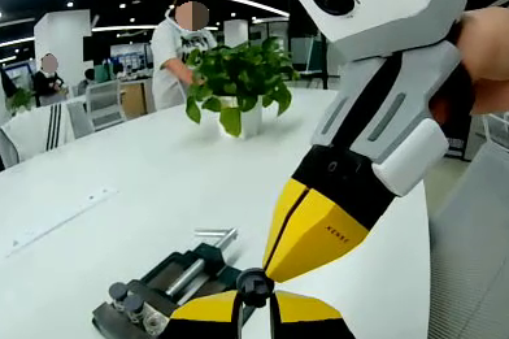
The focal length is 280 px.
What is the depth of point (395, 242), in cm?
34.8
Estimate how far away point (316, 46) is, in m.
1.73
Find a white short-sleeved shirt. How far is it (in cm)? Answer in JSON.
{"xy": [173, 42], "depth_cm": 146.3}
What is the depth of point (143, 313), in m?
0.20
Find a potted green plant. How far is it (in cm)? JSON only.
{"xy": [239, 79], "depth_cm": 71.7}
